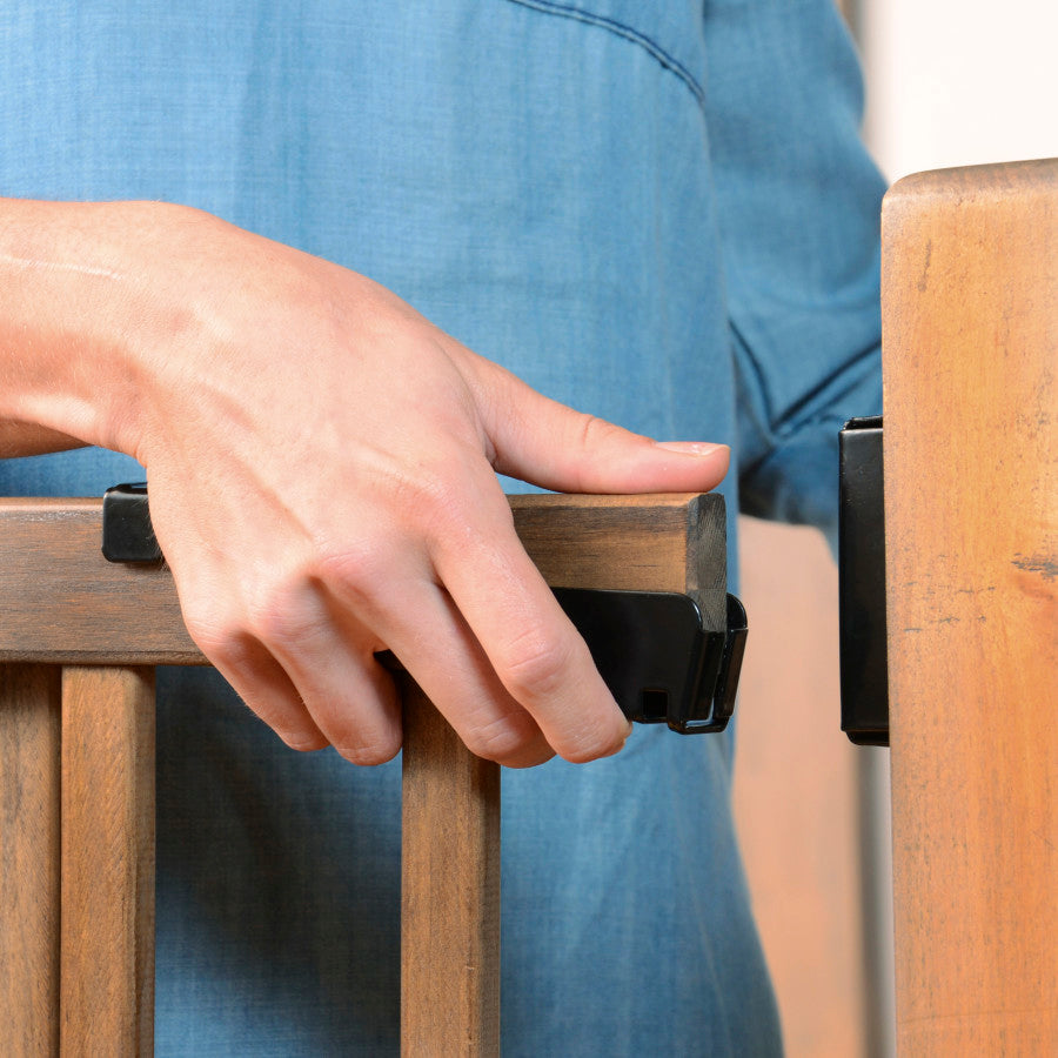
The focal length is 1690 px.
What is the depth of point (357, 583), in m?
0.41
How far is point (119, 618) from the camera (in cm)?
47.2
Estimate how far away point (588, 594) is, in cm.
41.4
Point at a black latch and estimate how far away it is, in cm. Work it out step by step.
Pixel: (610, 625)
Endpoints: (102, 517), (737, 673)
Size in the image = sqrt((737 - 102)^2 + (673 - 517)^2) = 654 px
Physical size ≈ 15.8 cm
Depth = focal length * physical size / size in the image = 1690 * 15.8 / 654 = 40.8 cm
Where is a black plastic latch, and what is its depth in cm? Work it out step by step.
Pixel: (862, 583)
Endpoints: (859, 419), (866, 743)
Size in the image = sqrt((866 - 859)^2 + (743 - 419)^2) = 324 px
Physical size ≈ 7.6 cm
Depth = focal length * physical size / size in the image = 1690 * 7.6 / 324 = 39.6 cm
